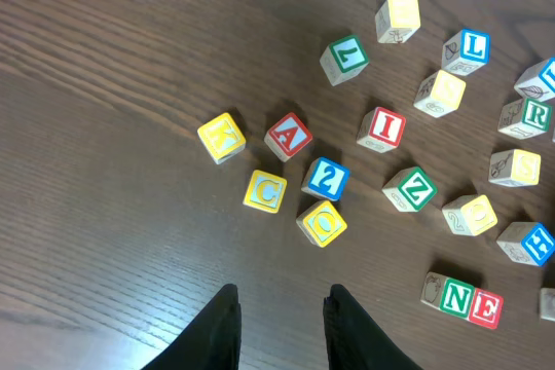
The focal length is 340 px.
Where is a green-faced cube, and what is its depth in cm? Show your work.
Location: (344, 60)
Edges: (323, 69), (363, 50)
Apparent size = √((363 - 323)² + (69 - 50)²) = 44 px
True size ≈ 3.9 cm
Distance = focal length · true size / apparent size = 340 · 3.9 / 44 = 30.1 cm
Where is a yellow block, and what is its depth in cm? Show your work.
Location: (264, 193)
Edges: (249, 186), (283, 198)
Apparent size = √((283 - 249)² + (198 - 186)²) = 36 px
True size ≈ 3.0 cm
Distance = focal length · true size / apparent size = 340 · 3.0 / 36 = 28.3 cm
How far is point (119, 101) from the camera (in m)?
0.29
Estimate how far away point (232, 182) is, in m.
0.30
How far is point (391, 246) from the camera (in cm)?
32.1
